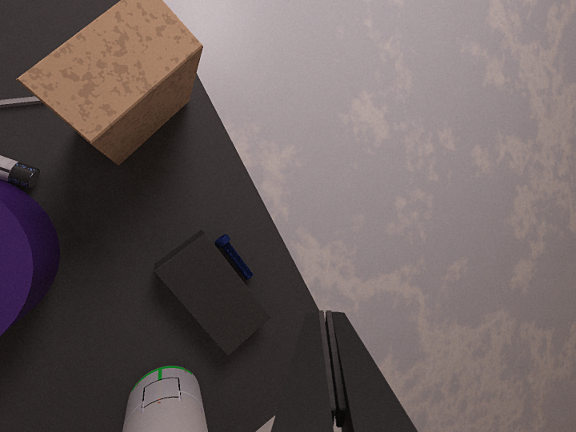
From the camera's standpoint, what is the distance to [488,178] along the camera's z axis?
14.97 inches

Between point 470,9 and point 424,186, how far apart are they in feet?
0.716

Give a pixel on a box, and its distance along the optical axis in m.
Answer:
(120, 76), 0.140 m

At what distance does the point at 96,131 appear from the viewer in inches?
5.41

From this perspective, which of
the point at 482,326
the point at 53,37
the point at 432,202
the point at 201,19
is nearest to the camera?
the point at 53,37

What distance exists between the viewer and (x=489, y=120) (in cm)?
37.6

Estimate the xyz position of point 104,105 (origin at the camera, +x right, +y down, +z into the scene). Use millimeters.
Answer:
(-84, -51, 138)

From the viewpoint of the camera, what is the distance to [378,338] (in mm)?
326

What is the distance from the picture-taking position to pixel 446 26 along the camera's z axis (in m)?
0.342

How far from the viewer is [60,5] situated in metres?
0.206

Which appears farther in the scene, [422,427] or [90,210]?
[422,427]

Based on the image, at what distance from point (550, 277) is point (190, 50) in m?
0.548

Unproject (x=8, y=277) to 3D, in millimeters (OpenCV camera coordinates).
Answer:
(-152, 33, 165)

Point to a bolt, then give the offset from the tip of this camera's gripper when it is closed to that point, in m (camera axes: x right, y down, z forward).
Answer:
(234, 256), offset (-0.056, 0.003, 0.161)

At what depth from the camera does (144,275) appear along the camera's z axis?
0.769 ft

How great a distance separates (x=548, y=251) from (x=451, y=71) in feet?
0.984

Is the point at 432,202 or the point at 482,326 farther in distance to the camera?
the point at 482,326

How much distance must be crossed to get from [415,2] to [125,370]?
1.455 feet

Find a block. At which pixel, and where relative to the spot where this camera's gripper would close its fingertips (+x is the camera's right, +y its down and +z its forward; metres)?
[212, 291], offset (-0.067, 0.026, 0.136)

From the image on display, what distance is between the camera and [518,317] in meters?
0.417
